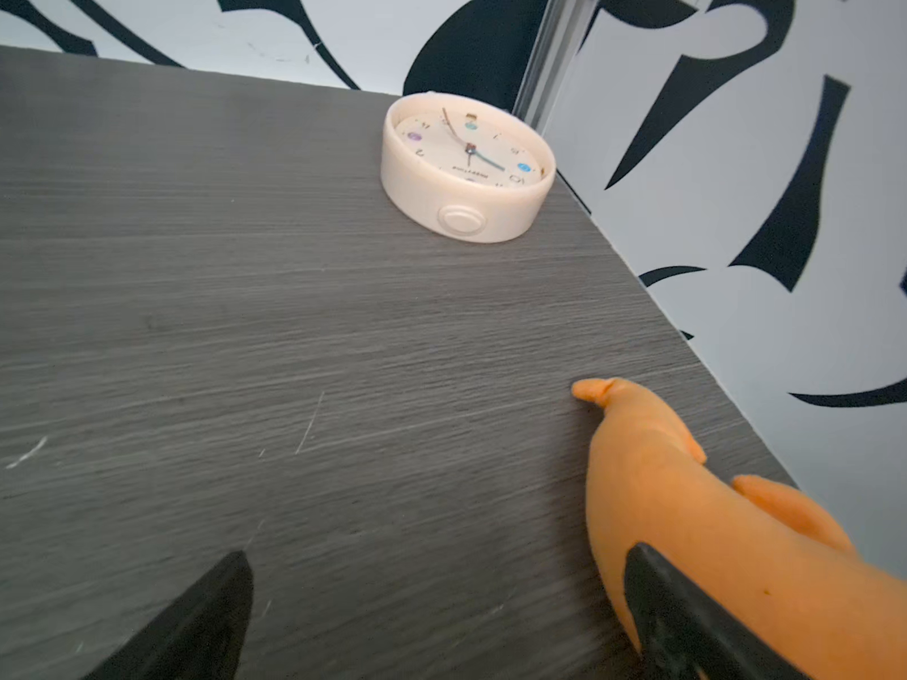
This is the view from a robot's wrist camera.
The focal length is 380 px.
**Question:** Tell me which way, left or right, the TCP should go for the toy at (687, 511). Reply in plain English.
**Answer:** Horizontally, the toy at (687, 511) is offset from the gripper to the right.

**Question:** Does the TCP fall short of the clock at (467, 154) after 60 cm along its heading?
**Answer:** no

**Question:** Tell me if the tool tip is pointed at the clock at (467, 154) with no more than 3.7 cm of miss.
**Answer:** no

